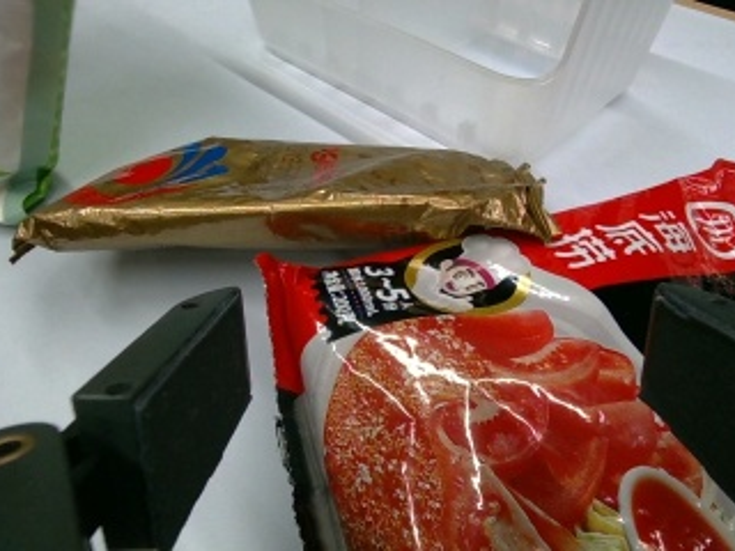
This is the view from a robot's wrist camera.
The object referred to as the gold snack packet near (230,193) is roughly 0.173 metres long.
